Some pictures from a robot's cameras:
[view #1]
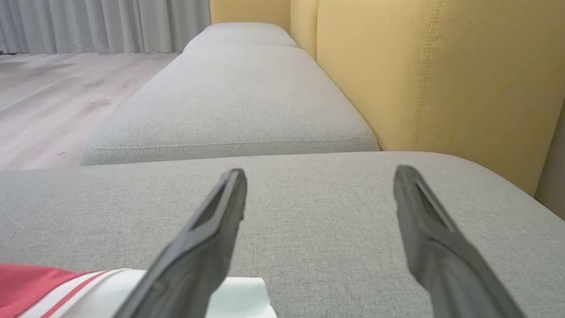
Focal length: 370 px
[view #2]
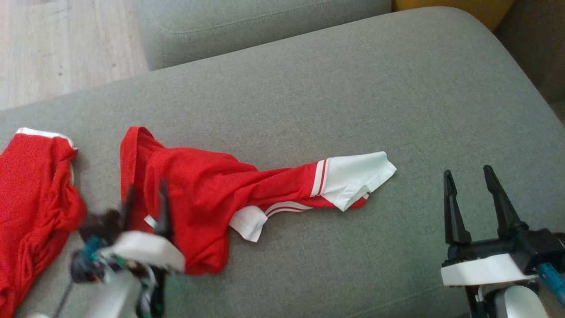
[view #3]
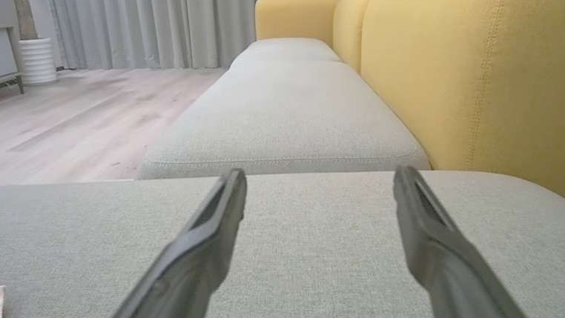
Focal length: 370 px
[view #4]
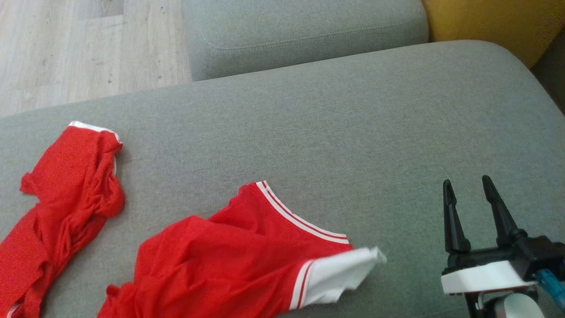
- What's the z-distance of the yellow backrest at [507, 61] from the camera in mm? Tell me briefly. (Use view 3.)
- Roughly 530 millimetres.
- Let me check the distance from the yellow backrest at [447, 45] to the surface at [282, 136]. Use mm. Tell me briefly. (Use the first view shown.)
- I'd say 316 millimetres.
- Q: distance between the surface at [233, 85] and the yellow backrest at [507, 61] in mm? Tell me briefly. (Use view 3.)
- Around 770 millimetres, point to point.
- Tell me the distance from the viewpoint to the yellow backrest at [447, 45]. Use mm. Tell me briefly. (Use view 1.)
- The camera is 563 millimetres from the yellow backrest at [447, 45].
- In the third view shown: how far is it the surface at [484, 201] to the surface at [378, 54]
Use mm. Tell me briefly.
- Best guess: 924 millimetres.
